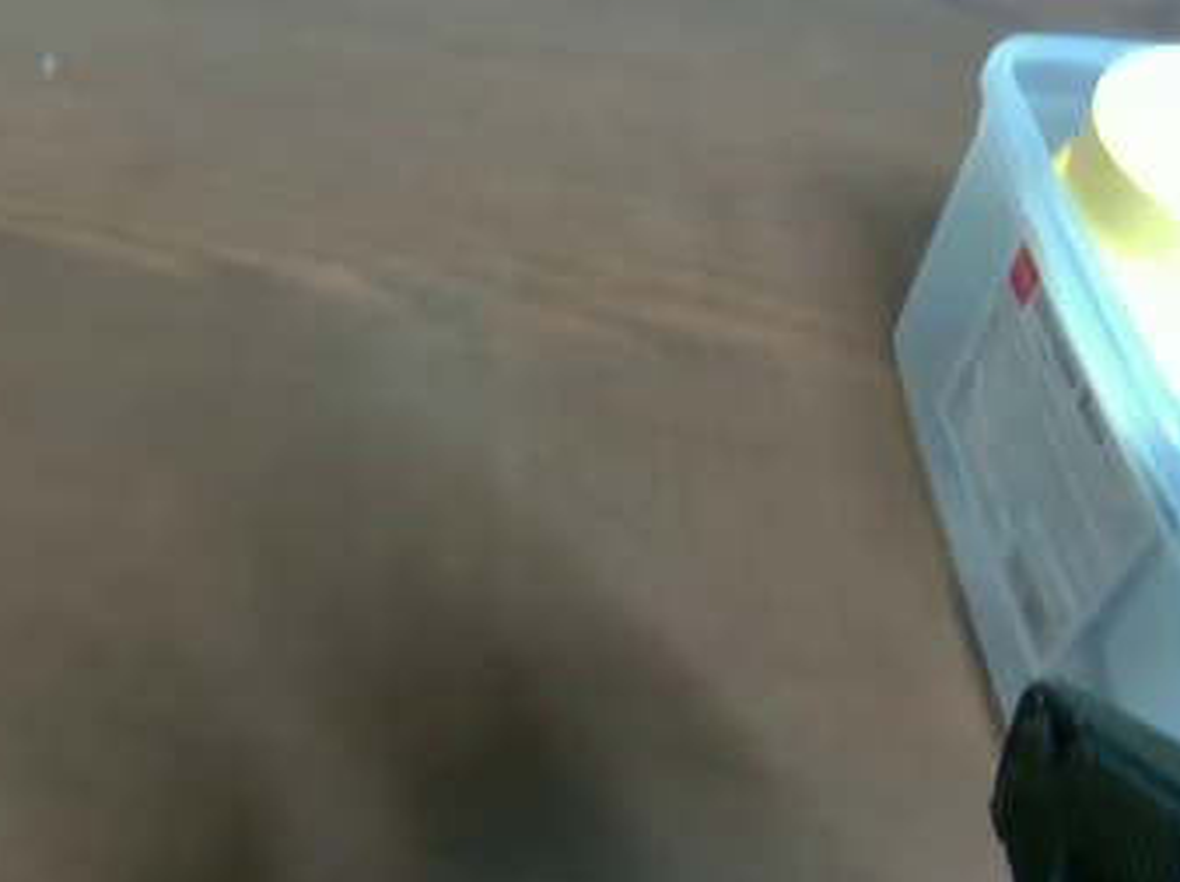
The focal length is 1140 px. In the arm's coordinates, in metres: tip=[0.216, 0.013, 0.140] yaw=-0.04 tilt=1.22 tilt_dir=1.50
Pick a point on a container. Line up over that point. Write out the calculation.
Container: pixel (1115, 575)
Spot straight below the gripper: below the image
Error right in the image ≈ 0.134 m
Error up in the image ≈ 0.077 m
Image right, in the arm's axes = (cos(yaw), sin(yaw)) = (cos(-0.04), sin(-0.04)) = (0.999, -0.040)
Image up, in the arm's axes = (-sin(yaw), cos(yaw)) = (0.040, 0.999)
Move = error right * image right + error up * image up = 0.134 * (0.999, -0.040) + 0.077 * (0.040, 0.999) = (0.137, 0.072) m
Goal = tip + move = (0.216, 0.013) + (0.137, 0.072) = (0.353, 0.085) m
Distance to move = sqrt(0.137^2 + 0.072^2) = 0.155 m
Lined up already (within 0.02 m)? 0.155 >= 0.02, so no
